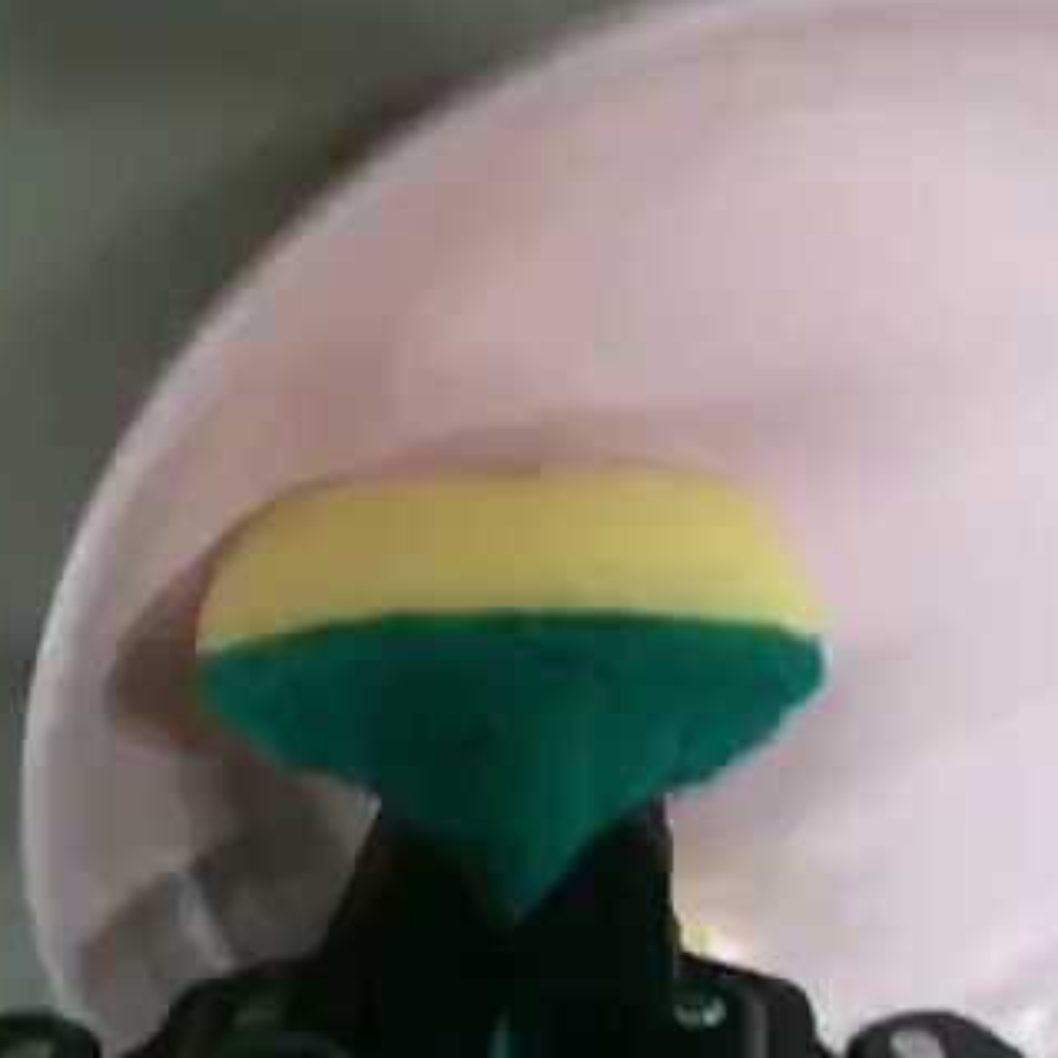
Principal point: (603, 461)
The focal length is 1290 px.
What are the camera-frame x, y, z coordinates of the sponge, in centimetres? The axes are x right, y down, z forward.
(-0.9, 2.1, 13.7)
